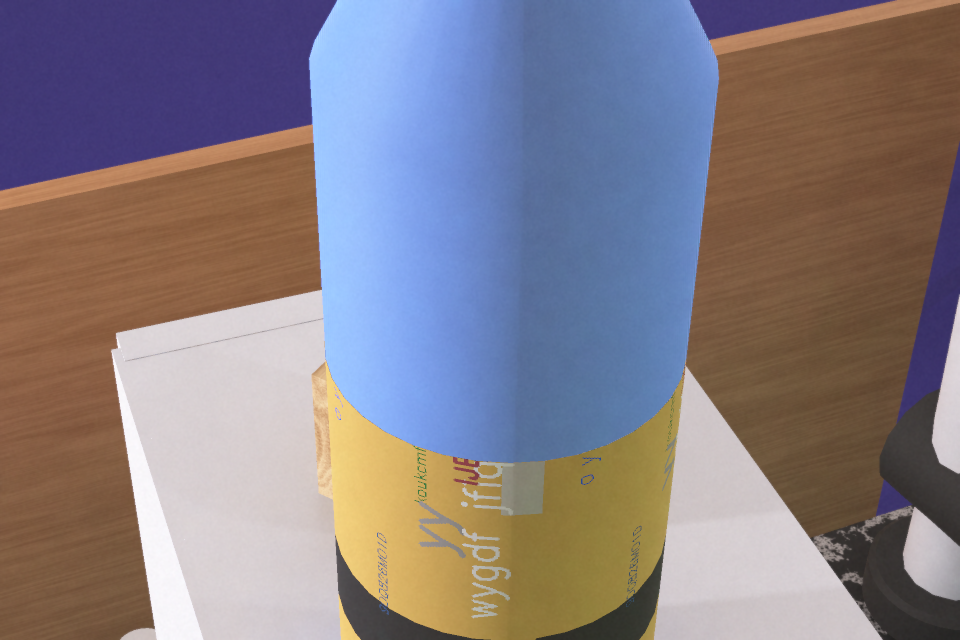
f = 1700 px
* **pixel (x=614, y=102) depth estimate:** 33 cm
* **extra camera distance pixel (x=907, y=555) compared to pixel (x=496, y=238):** 75 cm
* **Distance (pixel (x=907, y=555), pixel (x=929, y=453)):** 9 cm
* **pixel (x=929, y=453) distance from viewpoint:** 103 cm
* **pixel (x=923, y=503) depth from viewpoint:** 104 cm
